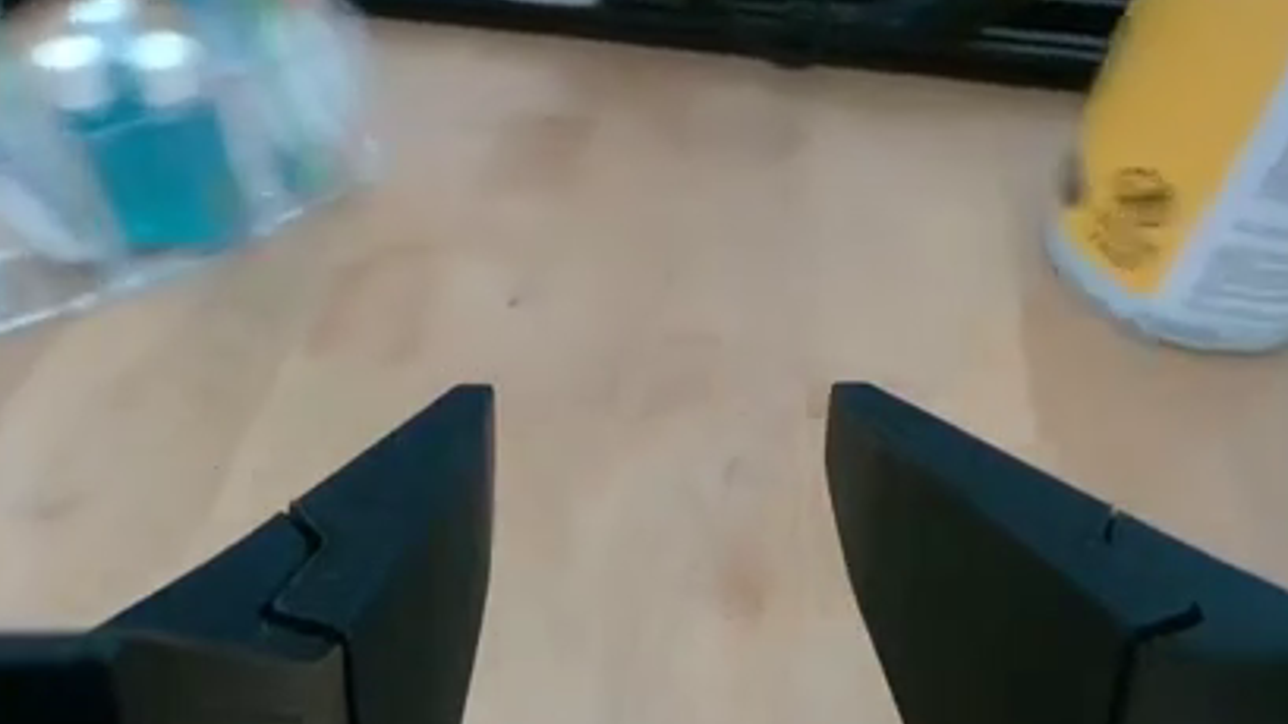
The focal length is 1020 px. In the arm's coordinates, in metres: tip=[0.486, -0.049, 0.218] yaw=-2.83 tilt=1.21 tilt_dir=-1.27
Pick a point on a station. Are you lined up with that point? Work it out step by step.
Station: pixel (650, 514)
Spot straight below the gripper: below the picture
Error right in the picture ≈ 0.022 m
Error up in the picture ≈ 0.131 m
Picture right, in the arm's axes = (cos(yaw), sin(yaw)) = (cos(-2.83), sin(-2.83)) = (-0.952, -0.307)
Picture up, in the arm's axes = (-sin(yaw), cos(yaw)) = (0.307, -0.952)
Move = error right × picture right + error up × picture up = 0.022 × (-0.952, -0.307) + 0.131 × (0.307, -0.952) = (0.019, -0.131) m
New position = tip + move = (0.486, -0.049) + (0.019, -0.131) = (0.505, -0.180) m
Distance to move = √(0.019² + (-0.131)²) = 0.132 m
Lined up (within 0.02 m)? 0.132 ≥ 0.02, so no
